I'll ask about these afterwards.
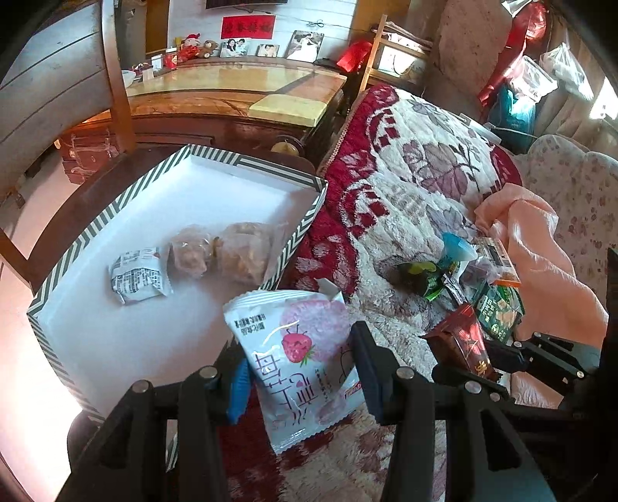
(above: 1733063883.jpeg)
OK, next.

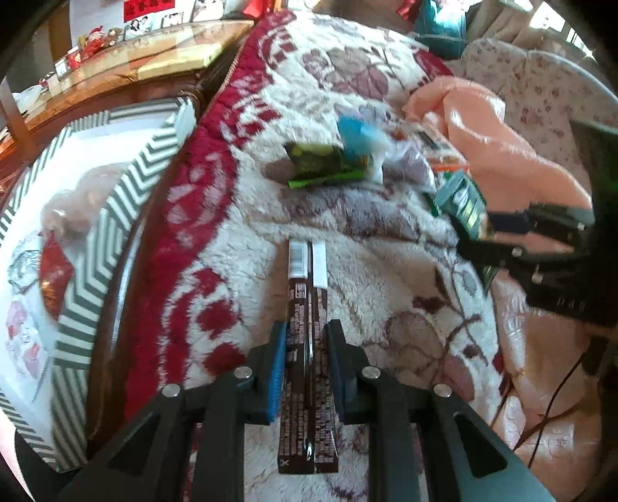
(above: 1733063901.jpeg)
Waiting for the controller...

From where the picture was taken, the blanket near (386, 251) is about 18 cm away.
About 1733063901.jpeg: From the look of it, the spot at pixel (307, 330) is 12 cm from the camera.
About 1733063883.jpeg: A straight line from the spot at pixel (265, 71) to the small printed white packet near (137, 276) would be 104 cm long.
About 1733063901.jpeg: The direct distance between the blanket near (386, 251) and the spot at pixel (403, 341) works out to 7 cm.
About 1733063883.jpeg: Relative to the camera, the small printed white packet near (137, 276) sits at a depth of 18 cm.
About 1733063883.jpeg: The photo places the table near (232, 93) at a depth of 51 cm.
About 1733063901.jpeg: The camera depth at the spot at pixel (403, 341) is 15 cm.
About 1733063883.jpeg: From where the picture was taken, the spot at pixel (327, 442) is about 16 cm away.
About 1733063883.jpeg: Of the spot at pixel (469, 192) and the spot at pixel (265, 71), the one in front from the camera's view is the spot at pixel (469, 192).
